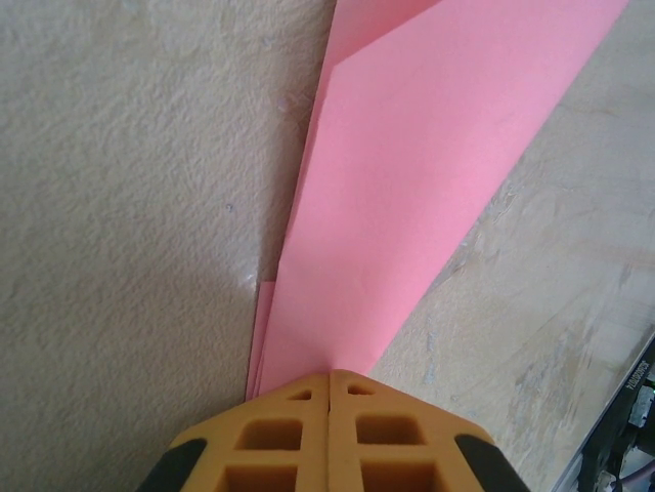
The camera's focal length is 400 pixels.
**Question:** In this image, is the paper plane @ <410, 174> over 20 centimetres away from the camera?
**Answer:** no

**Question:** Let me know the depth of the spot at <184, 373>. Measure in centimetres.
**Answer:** about 7.1 centimetres

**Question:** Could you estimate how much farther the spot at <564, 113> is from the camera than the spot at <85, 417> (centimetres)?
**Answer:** about 8.4 centimetres

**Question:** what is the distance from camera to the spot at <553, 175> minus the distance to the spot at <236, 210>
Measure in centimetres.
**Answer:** about 8.2 centimetres

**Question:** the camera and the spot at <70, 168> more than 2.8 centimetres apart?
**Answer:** yes

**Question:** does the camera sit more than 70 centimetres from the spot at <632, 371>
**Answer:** no

